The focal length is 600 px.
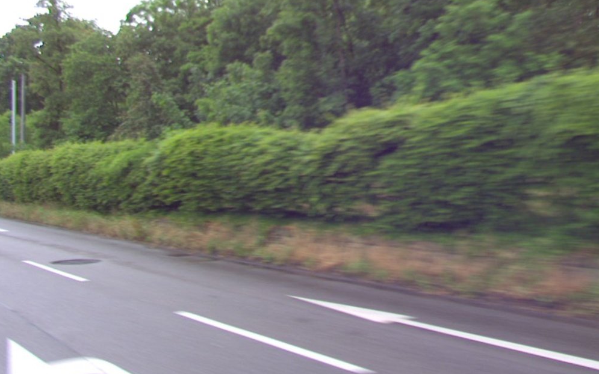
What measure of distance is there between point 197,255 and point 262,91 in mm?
12765

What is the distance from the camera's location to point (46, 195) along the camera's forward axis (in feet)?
78.3

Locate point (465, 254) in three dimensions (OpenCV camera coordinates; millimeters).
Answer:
(2246, 899, 7941)

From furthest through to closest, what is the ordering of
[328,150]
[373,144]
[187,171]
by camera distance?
[187,171] → [328,150] → [373,144]

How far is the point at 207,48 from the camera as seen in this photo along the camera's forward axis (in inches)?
1222

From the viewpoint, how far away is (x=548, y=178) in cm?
711

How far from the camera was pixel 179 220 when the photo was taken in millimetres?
14693

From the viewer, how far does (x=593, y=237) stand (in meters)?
6.76

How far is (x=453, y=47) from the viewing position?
16.1m

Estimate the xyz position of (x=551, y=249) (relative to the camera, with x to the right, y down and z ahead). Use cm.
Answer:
(304, 74, 693)

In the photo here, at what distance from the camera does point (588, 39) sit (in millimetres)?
15189

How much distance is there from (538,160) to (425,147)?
170cm

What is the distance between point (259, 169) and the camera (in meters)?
11.6

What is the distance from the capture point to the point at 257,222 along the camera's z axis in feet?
39.8

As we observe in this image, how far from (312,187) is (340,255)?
4.83 feet

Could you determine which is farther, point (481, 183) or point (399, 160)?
point (399, 160)

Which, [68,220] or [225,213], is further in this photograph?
[68,220]

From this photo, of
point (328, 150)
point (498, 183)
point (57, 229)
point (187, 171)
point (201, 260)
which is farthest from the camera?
point (57, 229)

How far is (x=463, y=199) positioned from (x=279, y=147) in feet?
13.3

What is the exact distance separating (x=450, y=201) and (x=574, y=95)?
95.3 inches

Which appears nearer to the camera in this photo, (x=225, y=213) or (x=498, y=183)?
(x=498, y=183)

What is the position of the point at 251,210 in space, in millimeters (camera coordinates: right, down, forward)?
(-965, 470, 12925)

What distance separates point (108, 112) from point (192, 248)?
27240mm
